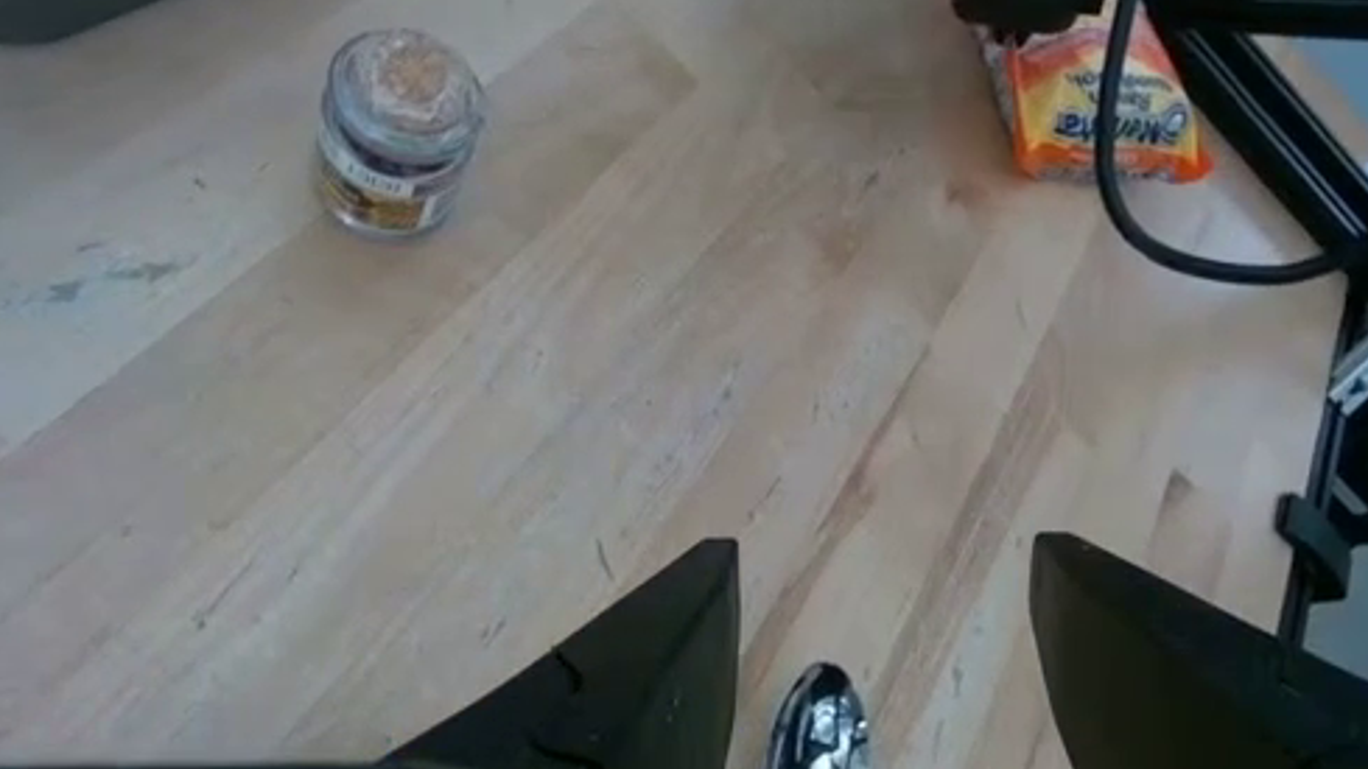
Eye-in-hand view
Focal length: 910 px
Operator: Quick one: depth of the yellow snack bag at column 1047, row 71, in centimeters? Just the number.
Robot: 43.3
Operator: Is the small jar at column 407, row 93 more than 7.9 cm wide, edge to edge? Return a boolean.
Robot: False
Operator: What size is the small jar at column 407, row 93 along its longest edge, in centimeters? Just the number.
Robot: 5.9
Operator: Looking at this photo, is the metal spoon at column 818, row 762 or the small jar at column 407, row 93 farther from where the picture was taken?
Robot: metal spoon
